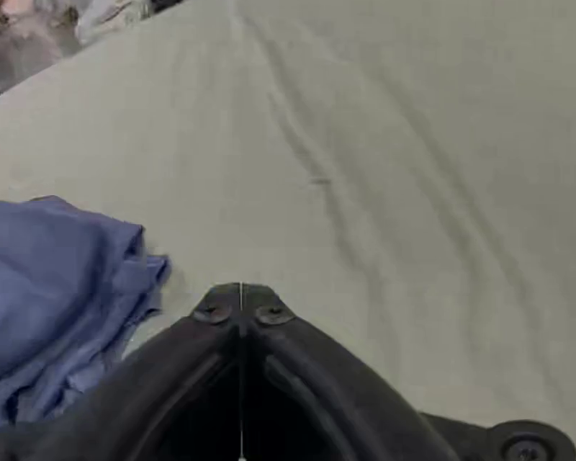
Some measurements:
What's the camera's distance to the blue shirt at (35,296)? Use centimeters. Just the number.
22.3
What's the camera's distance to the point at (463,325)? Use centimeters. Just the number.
20.7
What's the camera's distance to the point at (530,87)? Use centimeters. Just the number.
32.9
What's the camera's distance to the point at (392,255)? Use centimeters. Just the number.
24.8
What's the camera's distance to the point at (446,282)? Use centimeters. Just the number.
22.7
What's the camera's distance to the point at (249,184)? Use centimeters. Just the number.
32.0
